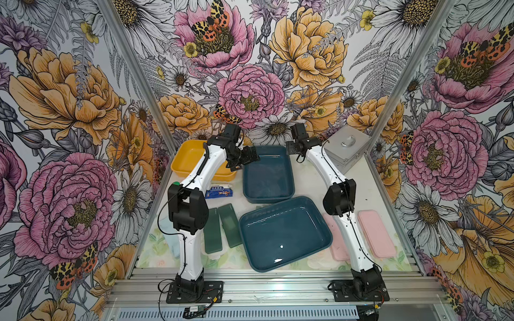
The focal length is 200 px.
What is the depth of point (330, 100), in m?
1.034
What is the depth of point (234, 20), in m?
0.780
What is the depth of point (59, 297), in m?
0.566
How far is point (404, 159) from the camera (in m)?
0.958
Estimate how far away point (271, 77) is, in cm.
94.2
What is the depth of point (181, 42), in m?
0.828
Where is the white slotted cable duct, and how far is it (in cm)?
(212, 314), 71.8 cm
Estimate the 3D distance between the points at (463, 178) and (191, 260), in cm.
92.2
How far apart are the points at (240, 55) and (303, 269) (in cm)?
93.0
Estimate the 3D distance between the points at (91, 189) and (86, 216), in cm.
8.6
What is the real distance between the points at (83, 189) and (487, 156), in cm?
124.5
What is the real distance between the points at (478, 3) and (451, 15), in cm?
9.7
